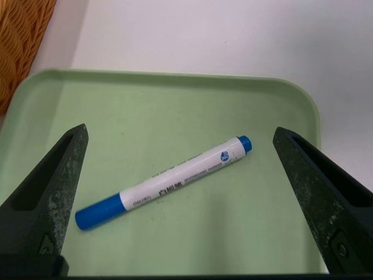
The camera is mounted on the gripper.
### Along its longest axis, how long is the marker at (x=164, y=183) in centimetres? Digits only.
14.4

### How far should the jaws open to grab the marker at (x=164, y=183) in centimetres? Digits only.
1.6

